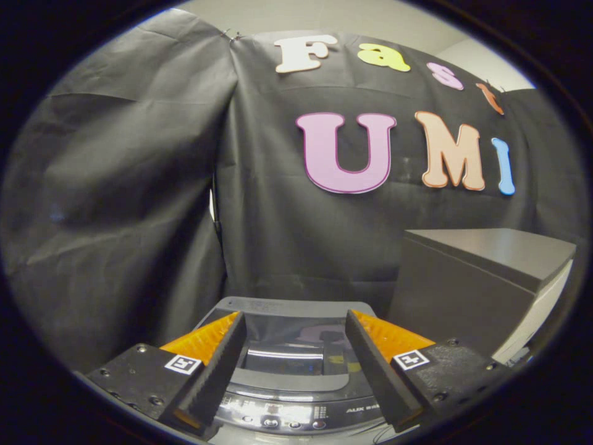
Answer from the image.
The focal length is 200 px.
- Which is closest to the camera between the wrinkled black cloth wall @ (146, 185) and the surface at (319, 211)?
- The wrinkled black cloth wall @ (146, 185).
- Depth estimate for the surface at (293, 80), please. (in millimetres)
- 251 mm.
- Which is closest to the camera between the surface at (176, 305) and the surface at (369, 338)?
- The surface at (369, 338).
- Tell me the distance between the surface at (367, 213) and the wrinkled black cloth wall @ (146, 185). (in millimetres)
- 265 mm.
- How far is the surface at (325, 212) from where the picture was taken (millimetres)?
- 259 mm.
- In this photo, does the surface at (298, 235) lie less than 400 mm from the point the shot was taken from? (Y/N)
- Y.
